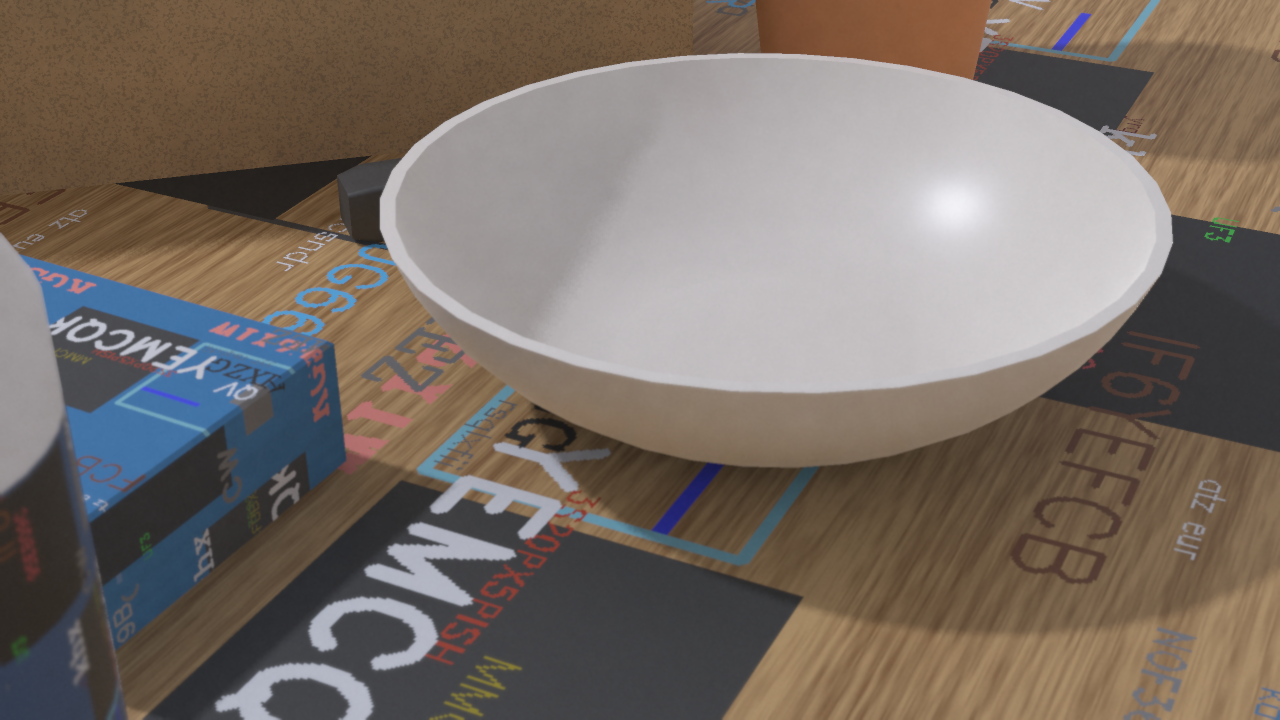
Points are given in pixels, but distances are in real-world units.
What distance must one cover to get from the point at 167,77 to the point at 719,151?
140mm

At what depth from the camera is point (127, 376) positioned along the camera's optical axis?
12.27 inches

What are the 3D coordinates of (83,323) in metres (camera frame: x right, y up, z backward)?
(-0.103, 0.007, -0.329)

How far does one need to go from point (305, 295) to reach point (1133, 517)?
185 mm

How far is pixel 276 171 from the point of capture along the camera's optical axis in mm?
454

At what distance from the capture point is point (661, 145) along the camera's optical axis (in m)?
0.41

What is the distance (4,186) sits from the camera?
44.1cm

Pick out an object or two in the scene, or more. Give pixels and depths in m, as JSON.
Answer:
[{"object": "box", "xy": [183, 431], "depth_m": 0.296}]

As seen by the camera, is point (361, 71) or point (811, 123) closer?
point (811, 123)

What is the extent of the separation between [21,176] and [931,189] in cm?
22.4

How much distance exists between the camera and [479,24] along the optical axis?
452 millimetres

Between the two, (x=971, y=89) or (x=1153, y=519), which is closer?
(x=1153, y=519)

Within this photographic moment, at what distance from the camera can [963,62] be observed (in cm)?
47.5

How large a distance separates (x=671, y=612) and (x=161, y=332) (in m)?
0.11

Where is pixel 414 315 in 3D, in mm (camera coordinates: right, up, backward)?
(-49, 10, -387)

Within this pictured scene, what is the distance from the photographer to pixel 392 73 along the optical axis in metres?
0.45

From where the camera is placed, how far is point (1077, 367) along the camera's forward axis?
1.036ft

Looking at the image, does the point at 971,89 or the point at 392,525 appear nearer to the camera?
the point at 392,525
